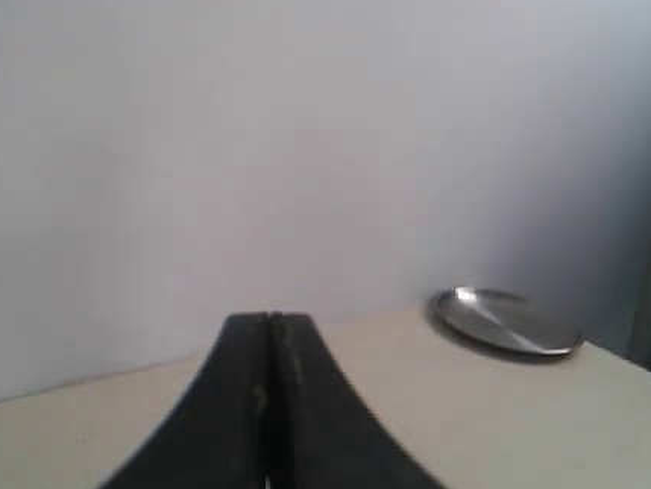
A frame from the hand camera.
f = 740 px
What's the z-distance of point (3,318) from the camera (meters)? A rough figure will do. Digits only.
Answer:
0.69
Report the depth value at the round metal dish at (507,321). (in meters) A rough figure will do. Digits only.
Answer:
1.09
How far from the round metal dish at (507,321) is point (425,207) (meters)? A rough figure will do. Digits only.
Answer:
0.21
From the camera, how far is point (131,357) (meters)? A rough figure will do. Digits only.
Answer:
0.80
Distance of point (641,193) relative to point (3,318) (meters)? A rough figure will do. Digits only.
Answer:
1.12
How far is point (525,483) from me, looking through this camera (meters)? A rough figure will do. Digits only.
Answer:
0.73
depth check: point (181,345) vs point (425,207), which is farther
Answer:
point (425,207)
